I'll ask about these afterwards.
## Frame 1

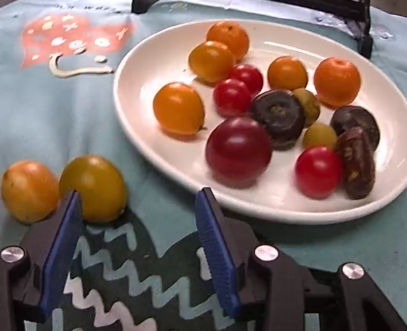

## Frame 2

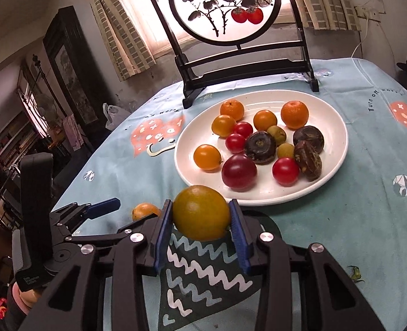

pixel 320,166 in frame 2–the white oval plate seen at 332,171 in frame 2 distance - 2 centimeters.
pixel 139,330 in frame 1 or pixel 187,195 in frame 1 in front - Pixel 139,330 in frame 1.
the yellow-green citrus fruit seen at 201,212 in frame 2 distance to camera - 11 centimeters.
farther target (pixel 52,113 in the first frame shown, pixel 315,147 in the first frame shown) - Pixel 52,113 in the first frame shown.
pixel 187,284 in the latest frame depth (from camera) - 15 centimeters.
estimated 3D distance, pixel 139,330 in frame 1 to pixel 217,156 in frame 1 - 10 centimeters.
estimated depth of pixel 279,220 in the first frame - 14 centimeters.
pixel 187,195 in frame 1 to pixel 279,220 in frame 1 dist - 6 centimeters.
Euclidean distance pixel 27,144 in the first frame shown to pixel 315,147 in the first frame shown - 21 centimeters.
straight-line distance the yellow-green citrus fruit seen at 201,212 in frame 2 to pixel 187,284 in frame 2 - 10 centimeters.
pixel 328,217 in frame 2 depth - 14 centimeters.
